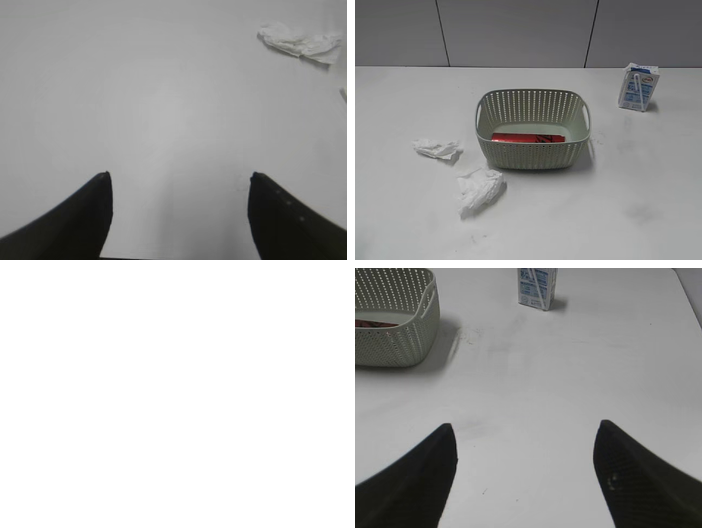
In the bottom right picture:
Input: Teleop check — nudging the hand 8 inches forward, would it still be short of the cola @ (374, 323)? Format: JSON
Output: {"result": true}
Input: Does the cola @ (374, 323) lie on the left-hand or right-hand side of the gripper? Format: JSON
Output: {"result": "left"}
